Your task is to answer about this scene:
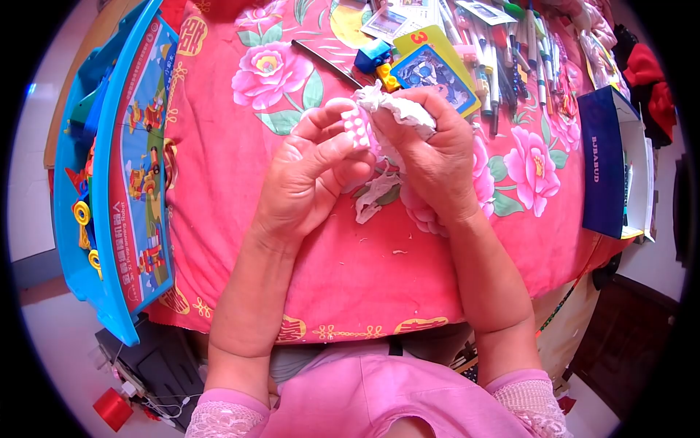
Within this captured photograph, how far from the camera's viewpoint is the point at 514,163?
0.698 ft

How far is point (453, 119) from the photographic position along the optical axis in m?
0.14

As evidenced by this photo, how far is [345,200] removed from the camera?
21.6 centimetres

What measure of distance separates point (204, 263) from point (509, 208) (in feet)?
1.26

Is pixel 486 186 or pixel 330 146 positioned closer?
pixel 330 146

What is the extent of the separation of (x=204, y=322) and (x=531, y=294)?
19.91 inches

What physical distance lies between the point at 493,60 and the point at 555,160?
0.17 m

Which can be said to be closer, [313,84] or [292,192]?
[292,192]

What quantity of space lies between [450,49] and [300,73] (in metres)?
0.17

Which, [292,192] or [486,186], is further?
[486,186]

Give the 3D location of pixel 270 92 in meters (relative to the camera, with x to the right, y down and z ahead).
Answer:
(-0.090, -0.136, 0.218)

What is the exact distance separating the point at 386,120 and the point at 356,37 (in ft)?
0.53

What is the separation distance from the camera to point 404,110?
137 mm

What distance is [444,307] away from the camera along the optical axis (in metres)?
0.24

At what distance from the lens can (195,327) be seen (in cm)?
25.6

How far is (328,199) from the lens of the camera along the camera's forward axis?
19.9 centimetres

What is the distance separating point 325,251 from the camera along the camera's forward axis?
0.22 meters

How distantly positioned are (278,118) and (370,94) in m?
0.12

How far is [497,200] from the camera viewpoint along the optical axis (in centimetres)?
22.4

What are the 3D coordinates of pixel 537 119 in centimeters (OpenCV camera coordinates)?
(26.5, -12.9, 21.1)

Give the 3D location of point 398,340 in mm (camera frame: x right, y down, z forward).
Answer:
(96, 255, 386)
